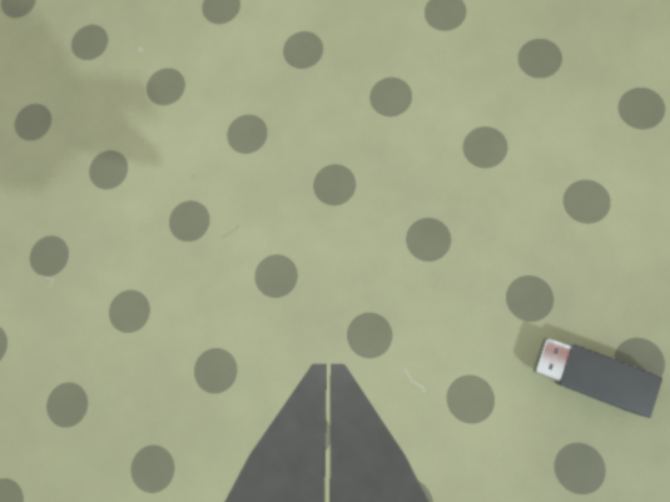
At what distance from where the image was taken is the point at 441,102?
0.256m

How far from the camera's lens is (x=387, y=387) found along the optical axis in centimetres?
23.7

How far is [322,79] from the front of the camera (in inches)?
10.40

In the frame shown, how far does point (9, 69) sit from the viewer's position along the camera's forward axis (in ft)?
0.930

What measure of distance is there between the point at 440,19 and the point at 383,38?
27mm

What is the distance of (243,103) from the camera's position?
0.266 m

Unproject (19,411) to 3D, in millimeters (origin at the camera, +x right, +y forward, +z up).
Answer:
(-137, 253, -70)

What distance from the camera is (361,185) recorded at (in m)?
0.253

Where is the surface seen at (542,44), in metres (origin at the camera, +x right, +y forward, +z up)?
(0.092, 0.256, 0.091)

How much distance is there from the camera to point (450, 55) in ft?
0.851

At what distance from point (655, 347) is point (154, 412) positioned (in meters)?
0.205

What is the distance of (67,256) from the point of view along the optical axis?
26.3cm

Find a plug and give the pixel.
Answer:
(599,377)

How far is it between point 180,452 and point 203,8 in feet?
0.669
